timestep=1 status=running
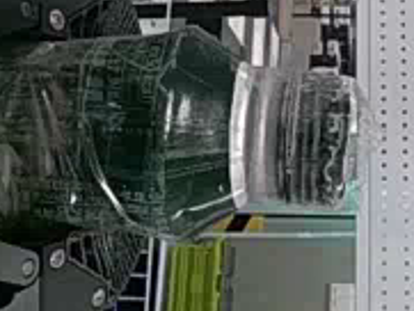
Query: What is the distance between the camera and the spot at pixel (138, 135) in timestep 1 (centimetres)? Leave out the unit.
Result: 12.1
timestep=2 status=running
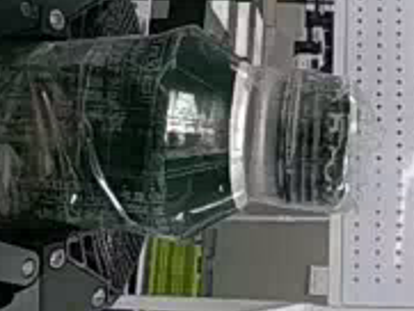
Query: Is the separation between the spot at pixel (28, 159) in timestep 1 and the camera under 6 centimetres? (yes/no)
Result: no
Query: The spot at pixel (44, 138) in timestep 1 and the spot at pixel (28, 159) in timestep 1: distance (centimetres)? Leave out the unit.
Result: 0.7
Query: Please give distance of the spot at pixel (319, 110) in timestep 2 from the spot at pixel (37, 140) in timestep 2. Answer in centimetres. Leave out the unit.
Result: 6.6
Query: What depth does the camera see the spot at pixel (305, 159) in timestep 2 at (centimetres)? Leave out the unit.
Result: 11.7
